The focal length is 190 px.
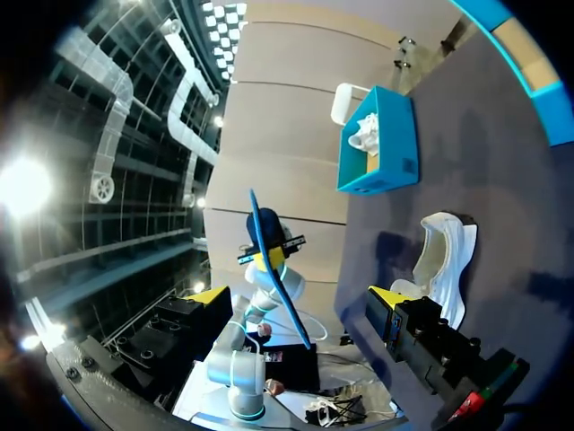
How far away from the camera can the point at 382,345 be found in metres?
0.483

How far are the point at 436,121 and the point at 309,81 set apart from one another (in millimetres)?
1757

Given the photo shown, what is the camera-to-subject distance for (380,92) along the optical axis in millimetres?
442

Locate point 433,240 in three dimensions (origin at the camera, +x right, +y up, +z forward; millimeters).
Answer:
(270, -39, 311)

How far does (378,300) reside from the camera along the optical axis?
9.4cm

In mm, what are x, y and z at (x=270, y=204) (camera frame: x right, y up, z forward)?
(-279, 156, 1775)

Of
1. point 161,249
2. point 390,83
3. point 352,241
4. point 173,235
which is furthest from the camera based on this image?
point 173,235

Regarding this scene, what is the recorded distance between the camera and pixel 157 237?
4.560 meters

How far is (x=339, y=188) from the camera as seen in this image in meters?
0.795

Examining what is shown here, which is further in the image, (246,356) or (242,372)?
(246,356)

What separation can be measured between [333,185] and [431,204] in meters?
1.545

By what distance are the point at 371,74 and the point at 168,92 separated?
496.1cm

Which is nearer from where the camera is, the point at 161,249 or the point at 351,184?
the point at 351,184

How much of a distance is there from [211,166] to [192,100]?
250.6 cm

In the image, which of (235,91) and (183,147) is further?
(183,147)

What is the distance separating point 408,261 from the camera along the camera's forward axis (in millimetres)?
470

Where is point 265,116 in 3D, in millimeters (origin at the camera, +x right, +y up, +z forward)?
(-357, 1098, 1751)

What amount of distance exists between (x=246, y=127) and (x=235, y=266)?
5.017ft

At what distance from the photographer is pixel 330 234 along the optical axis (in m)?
1.861

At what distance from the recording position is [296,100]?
67.01 inches

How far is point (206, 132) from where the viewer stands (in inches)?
214.74

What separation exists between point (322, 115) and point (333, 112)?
0.714 ft

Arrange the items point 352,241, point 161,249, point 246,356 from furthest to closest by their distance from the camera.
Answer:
point 161,249 > point 352,241 > point 246,356
